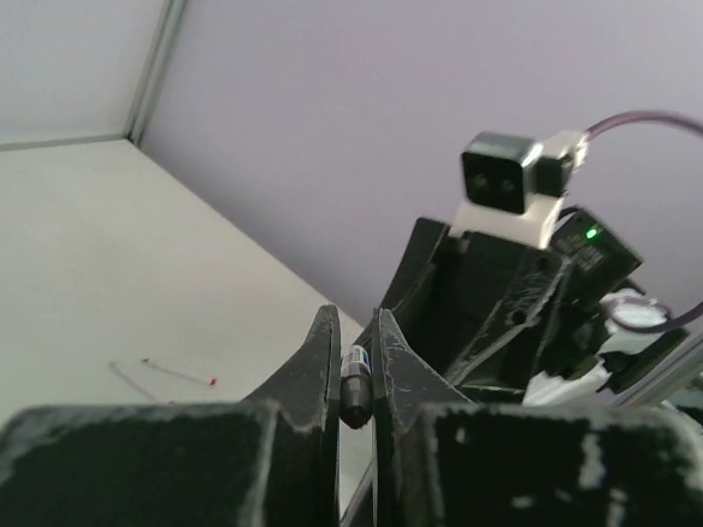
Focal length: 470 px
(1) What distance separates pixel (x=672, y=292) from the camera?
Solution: about 69.0cm
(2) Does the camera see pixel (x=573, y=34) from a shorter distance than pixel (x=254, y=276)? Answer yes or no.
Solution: yes
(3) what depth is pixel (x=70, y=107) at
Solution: about 79.1cm
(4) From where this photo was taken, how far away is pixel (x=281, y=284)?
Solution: about 80.8cm
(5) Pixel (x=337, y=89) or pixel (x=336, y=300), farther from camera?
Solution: pixel (x=336, y=300)
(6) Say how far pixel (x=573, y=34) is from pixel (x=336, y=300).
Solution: about 58.0cm
